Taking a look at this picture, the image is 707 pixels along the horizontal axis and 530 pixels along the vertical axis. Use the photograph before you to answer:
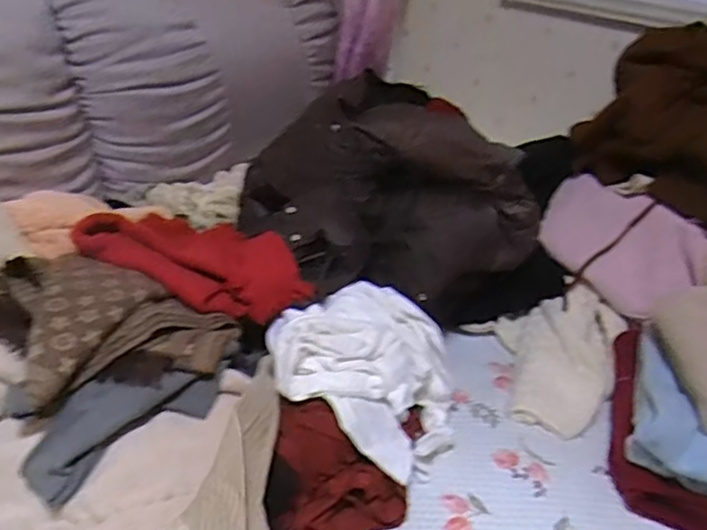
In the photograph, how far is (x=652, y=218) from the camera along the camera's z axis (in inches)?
43.23

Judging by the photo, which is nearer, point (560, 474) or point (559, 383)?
point (560, 474)

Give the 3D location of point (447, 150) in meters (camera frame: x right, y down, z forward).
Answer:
(0.159, -0.194, 1.091)

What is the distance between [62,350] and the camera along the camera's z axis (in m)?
0.703

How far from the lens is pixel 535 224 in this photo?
3.604 feet

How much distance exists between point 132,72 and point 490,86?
1.019 meters

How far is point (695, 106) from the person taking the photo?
1.060 meters

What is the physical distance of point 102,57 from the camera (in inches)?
51.89

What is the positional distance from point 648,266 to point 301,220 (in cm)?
62.0

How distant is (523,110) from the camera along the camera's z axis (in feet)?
6.062

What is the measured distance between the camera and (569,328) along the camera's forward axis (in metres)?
1.106

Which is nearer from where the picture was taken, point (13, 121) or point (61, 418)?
point (61, 418)

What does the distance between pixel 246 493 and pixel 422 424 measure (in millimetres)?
412

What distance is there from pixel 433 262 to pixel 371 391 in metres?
0.283

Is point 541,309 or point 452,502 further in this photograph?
point 541,309

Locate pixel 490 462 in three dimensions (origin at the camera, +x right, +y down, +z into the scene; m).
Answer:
(0.196, 0.281, 0.915)

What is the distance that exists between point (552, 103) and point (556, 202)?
0.601m

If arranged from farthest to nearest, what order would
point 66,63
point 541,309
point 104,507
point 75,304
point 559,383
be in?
point 66,63, point 541,309, point 559,383, point 75,304, point 104,507

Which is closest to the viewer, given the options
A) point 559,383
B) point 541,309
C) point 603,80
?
point 559,383

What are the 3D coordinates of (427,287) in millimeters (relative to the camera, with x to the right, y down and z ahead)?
(120, 36, 1037)

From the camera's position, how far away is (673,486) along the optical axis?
83.5cm

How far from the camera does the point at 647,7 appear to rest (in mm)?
1602

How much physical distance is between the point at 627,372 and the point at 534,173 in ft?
1.891
